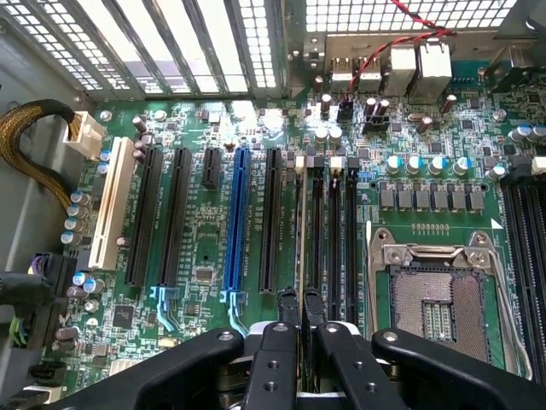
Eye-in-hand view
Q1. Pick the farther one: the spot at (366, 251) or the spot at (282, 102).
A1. The spot at (282, 102) is further away.

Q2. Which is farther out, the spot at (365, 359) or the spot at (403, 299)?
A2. The more distant is the spot at (403, 299).

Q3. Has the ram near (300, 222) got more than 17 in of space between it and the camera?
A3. no

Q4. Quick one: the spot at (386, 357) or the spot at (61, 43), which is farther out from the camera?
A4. It's the spot at (61, 43).

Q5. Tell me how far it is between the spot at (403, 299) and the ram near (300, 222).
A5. approx 3 in

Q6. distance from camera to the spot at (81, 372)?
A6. Close to 8 in.

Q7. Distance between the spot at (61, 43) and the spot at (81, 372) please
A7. approx 8 in

